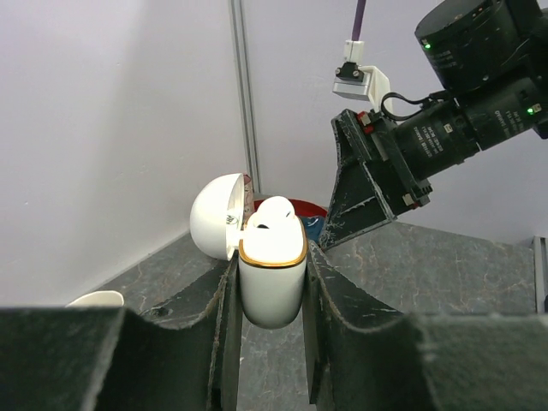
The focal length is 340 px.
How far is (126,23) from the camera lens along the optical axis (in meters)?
0.641

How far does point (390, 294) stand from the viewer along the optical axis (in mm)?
581

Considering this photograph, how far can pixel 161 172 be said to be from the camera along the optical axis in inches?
30.58

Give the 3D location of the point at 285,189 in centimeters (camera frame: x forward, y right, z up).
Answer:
(101.4, 2.0, 5.2)

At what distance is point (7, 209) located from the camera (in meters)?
0.539

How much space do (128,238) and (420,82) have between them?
2.336ft

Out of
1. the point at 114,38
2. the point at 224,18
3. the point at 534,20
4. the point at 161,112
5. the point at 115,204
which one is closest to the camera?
the point at 534,20

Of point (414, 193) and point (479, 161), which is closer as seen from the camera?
point (414, 193)

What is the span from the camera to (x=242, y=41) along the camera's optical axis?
34.81 inches

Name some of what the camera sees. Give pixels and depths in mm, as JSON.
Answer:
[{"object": "white earbud", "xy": [276, 213], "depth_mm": 128}, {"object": "white charging case", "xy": [273, 274], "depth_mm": 102}]

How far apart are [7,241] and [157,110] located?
37.7 centimetres

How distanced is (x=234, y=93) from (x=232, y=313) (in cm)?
90.8

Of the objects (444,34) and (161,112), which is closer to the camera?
(444,34)

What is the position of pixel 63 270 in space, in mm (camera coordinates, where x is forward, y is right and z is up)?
(628, -407, -119)

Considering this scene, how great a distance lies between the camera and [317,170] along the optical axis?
92.7 cm

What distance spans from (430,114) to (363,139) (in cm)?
6.1

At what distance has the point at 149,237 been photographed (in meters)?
0.779

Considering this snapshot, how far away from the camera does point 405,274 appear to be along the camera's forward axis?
624mm
